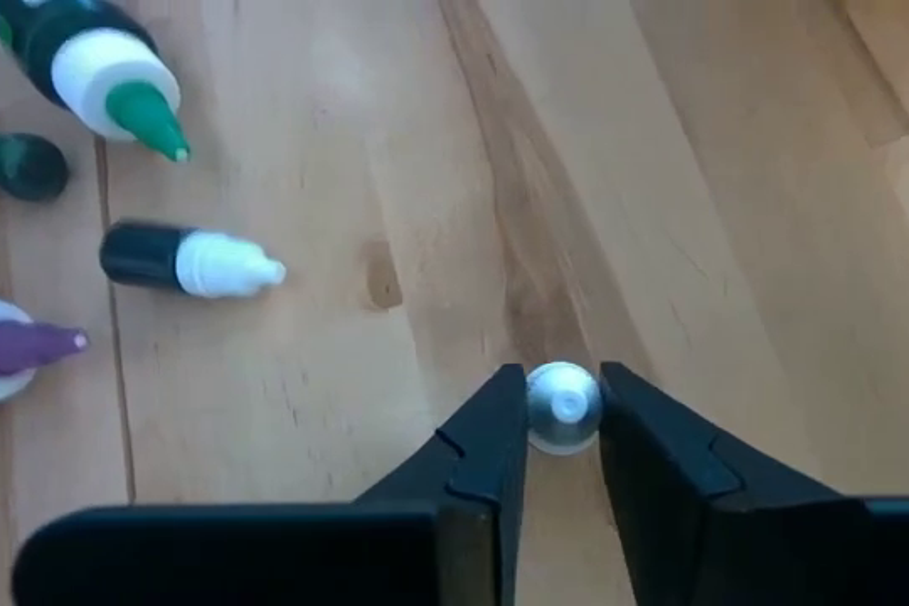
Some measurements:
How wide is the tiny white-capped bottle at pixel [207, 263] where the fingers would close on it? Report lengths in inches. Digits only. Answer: 0.7
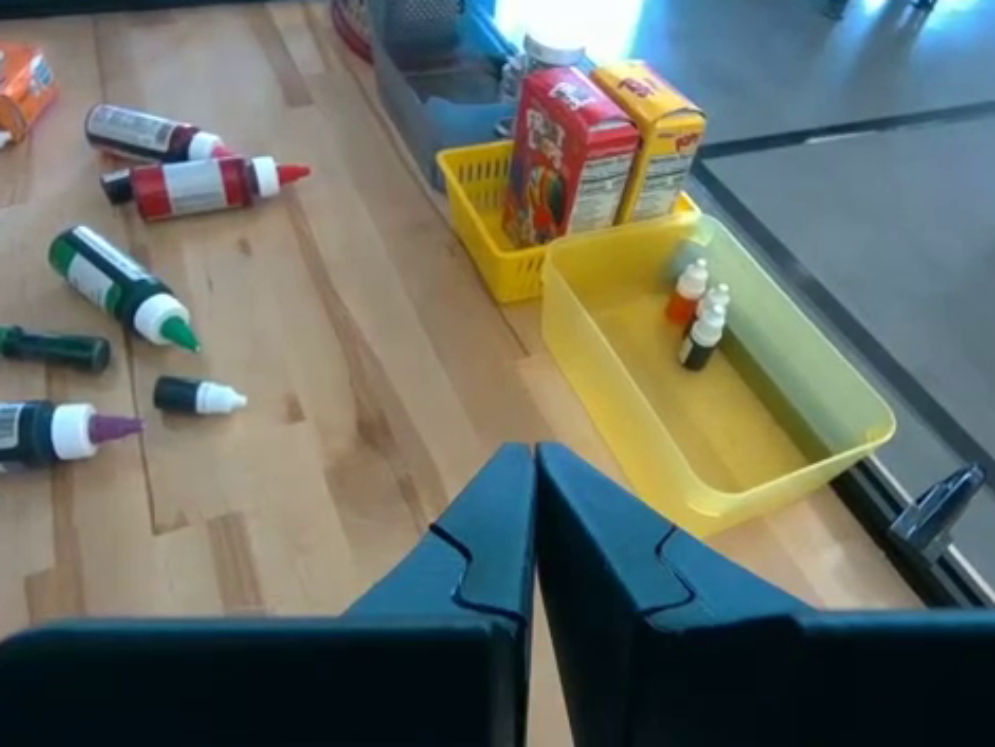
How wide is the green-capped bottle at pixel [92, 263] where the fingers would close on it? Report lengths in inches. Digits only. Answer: 1.2
